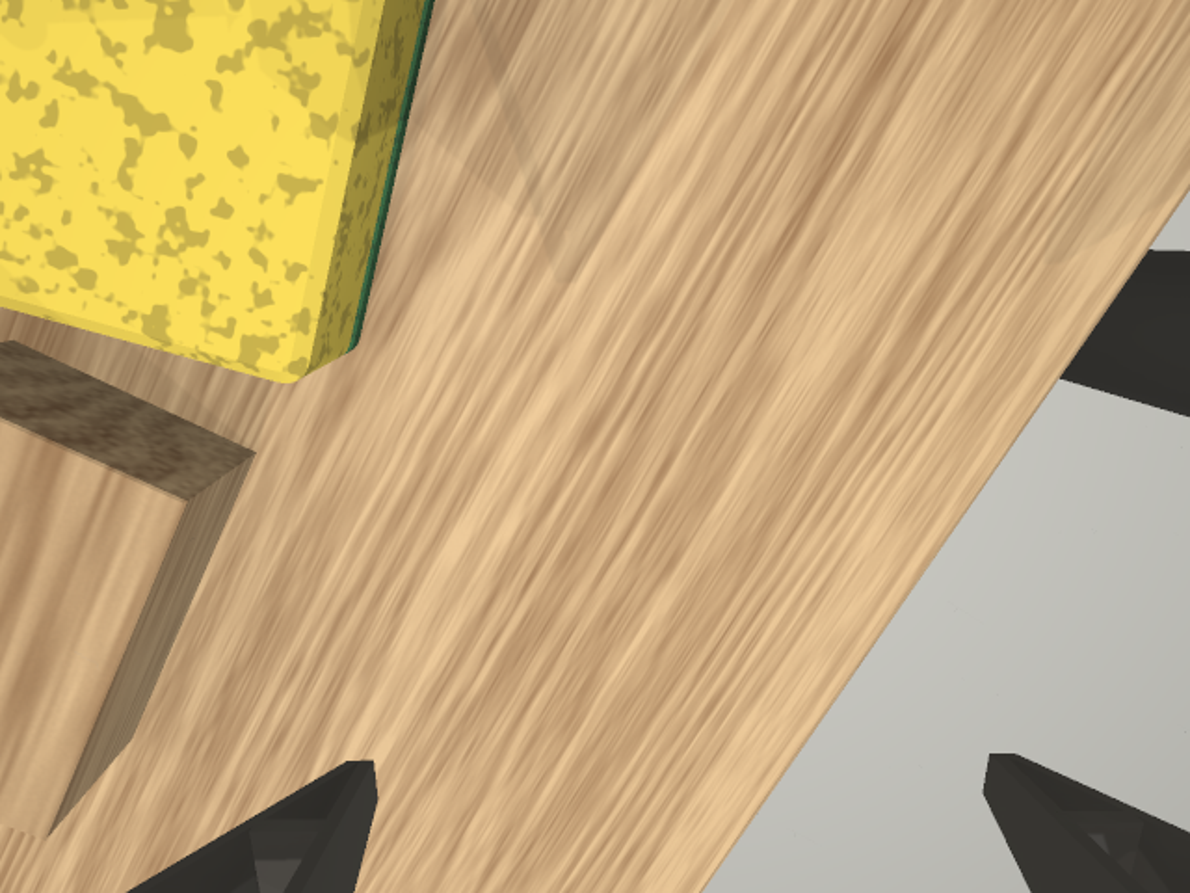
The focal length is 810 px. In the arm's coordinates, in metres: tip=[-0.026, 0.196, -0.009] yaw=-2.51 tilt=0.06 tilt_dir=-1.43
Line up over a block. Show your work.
Block: pixel (92, 570)
Going straight down, the gripper lands at: (636, 565)
Error right in the image ≈ -0.085 m
Error up in the image ≈ 0.013 m
Image right, in the arm's axes = (cos(yaw), sin(yaw)) = (cos(-2.51), sin(-2.51)) = (-0.807, -0.590)
Image up, in the arm's axes = (-sin(yaw), cos(yaw)) = (0.590, -0.807)
Move = error right × image right + error up × image up = -0.085 × (-0.807, -0.590) + 0.013 × (0.590, -0.807) = (0.076, 0.040) m
Goal = tip + move = (-0.026, 0.196) + (0.076, 0.040) = (0.050, 0.236) m
Length of the move = √(0.076² + 0.040²) = 0.086 m
Lined up already (within 0.02 m)? 0.086 ≥ 0.02, so no
